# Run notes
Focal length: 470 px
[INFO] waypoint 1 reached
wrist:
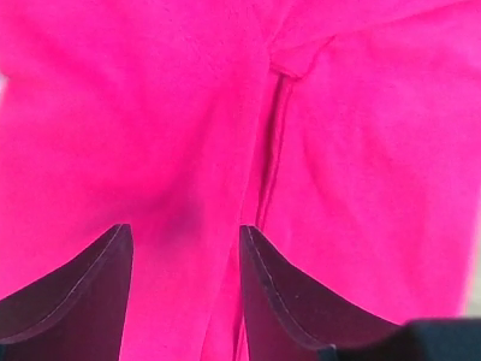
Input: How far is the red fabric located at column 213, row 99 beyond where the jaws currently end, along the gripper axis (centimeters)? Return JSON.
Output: {"estimate_cm": 5.1}
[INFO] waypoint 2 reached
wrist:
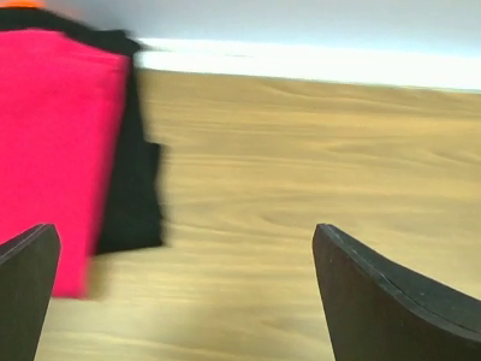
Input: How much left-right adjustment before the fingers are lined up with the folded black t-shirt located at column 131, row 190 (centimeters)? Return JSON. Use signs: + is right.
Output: {"right_cm": -5.5}
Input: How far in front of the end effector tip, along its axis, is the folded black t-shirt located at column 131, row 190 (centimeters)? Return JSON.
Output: {"estimate_cm": 16.8}
